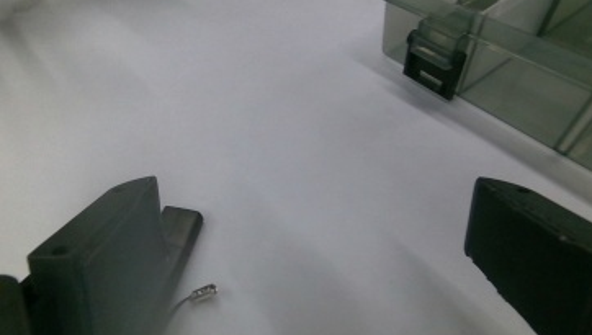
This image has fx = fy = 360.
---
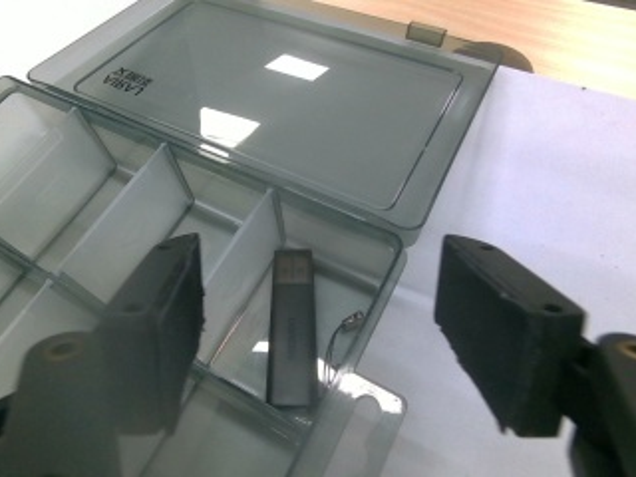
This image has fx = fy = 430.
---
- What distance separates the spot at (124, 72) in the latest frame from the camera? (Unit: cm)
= 22.1
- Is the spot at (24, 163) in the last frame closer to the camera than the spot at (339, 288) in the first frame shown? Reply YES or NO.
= NO
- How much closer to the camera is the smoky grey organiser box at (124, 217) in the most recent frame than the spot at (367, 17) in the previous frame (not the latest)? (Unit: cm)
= 6.4
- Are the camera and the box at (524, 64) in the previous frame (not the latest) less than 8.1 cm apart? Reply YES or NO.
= NO
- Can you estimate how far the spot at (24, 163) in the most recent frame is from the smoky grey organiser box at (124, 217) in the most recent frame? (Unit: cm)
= 5.0
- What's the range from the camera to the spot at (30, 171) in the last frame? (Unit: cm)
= 16.5
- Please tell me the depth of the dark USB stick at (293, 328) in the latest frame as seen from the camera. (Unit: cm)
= 15.7
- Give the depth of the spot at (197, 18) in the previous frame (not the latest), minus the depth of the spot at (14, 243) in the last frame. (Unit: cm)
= 7.0
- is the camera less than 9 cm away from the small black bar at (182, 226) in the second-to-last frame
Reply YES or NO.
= NO
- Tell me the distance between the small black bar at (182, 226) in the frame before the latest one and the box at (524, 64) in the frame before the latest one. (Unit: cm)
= 13.9
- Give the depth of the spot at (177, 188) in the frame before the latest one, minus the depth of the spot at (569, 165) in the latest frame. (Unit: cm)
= -4.8
